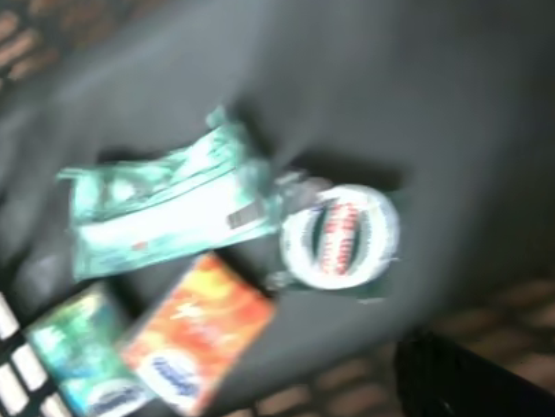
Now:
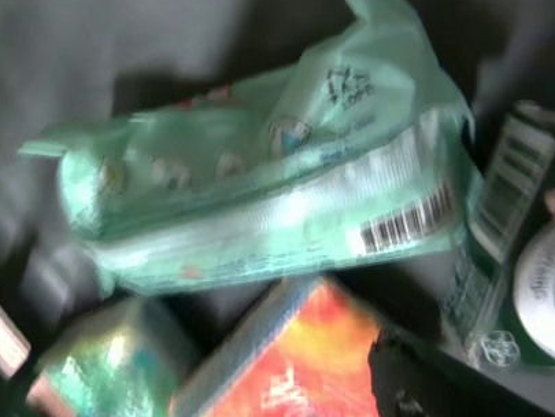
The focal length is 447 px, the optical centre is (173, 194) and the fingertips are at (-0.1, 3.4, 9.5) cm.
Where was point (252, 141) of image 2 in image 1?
[174, 176]
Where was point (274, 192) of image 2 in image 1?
[185, 195]
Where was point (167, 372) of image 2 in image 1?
[116, 326]
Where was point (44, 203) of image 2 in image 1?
[40, 226]
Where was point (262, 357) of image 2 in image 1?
[175, 292]
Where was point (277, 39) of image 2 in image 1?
[184, 137]
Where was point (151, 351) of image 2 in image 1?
[109, 309]
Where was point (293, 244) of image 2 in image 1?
[193, 221]
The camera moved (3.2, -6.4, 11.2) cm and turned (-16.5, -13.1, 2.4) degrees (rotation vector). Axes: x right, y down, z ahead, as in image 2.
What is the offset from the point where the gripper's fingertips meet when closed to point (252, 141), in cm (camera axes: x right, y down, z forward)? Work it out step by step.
Same point in image 1: (174, 176)
Lens distortion: small
Without the rotation = (174, 176) rotated by (16.5, 13.1, -2.4) degrees = (278, 36)
Disparity in y = 36 − 141 = -105 px
Pixels from centre = 36 − 194 = -158 px
Depth = (focal length × move down − pixels from centre × move ahead) ÷ disparity = (447 × (-6.4) − (-158) × 11.2) ÷ (-105) = (-2860.8 − (-1769.6)) ÷ (-105) = -1091.2 ÷ (-105) = 10.4 cm
Right of the camera = (x − centre x) × depth ÷ focal length = (252 − 173) × 10.4 ÷ 447 = 1.8 cm
Down from the camera = (y − centre y) × depth ÷ focal length = (141 − 194) × 10.4 ÷ 447 = -1.2 cm
From the fingertips = (right, down, depth) − fingertips = (1.8, -1.2, 10.4) − (-0.1, 3.4, 9.5) = (1.9, -4.6, 0.9) cm
Between the fingers? no
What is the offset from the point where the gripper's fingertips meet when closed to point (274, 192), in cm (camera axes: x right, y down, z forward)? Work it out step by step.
Same point in image 1: (185, 195)
Lens distortion: small
Without the rotation = (185, 195) rotated by (16.5, 13.1, -2.4) degrees = (290, 57)
Disparity in y = 57 − 192 = -135 px
Pixels from centre = 57 − 194 = -137 px
Depth = (focal length × move down − pixels from centre × move ahead) ÷ disparity = (447 × (-6.4) − (-137) × 11.2) ÷ (-135) = (-2860.8 − (-1534.4)) ÷ (-135) = -1326.4 ÷ (-135) = 9.8 cm
Right of the camera = (x − centre x) × depth ÷ focal length = (274 − 173) × 9.8 ÷ 447 = 2.2 cm
Down from the camera = (y − centre y) × depth ÷ focal length = (192 − 194) × 9.8 ÷ 447 = 0.0 cm
From the fingertips = (right, down, depth) − fingertips = (2.2, 0.0, 9.8) − (-0.1, 3.4, 9.5) = (2.3, -3.4, 0.3) cm
Between the fingers? no
